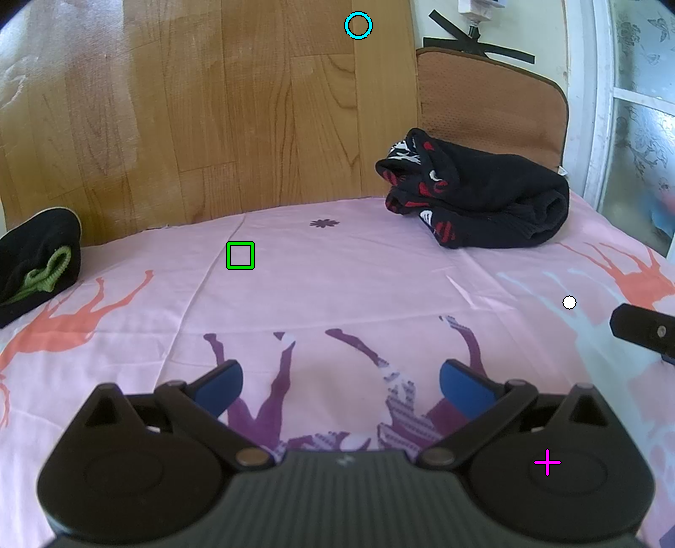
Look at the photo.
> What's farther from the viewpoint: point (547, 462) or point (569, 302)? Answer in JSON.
{"estimate": "point (569, 302)"}
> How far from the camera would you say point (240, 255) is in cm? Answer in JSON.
{"estimate_cm": 30.2}
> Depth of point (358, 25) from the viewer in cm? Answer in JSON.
{"estimate_cm": 32.0}
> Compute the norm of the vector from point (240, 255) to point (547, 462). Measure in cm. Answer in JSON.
{"estimate_cm": 30.2}
